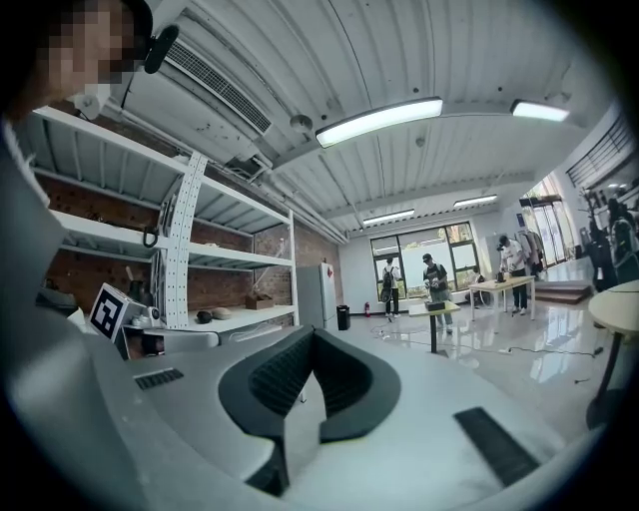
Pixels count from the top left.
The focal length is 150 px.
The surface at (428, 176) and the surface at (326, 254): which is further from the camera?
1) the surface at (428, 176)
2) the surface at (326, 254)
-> 2
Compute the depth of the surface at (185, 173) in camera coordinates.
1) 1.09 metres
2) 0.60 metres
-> 2
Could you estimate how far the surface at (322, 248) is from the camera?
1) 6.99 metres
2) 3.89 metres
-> 2
